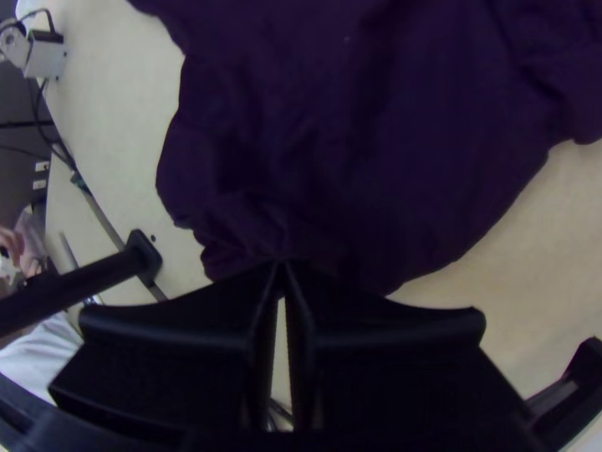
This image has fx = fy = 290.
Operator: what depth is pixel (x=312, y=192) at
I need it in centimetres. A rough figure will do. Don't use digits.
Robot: Sixteen centimetres
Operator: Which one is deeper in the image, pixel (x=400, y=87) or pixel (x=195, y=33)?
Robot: Pixel (x=195, y=33)
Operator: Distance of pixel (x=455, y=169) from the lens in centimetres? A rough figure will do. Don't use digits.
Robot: Thirteen centimetres
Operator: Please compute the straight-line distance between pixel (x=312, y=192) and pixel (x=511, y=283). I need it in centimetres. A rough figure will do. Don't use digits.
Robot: Fourteen centimetres
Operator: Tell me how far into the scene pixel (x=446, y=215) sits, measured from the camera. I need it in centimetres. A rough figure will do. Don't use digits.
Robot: Fourteen centimetres
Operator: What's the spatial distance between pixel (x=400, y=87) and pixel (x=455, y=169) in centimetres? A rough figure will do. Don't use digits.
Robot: Five centimetres
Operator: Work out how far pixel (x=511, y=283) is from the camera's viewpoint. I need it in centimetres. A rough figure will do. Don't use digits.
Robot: Fifteen centimetres
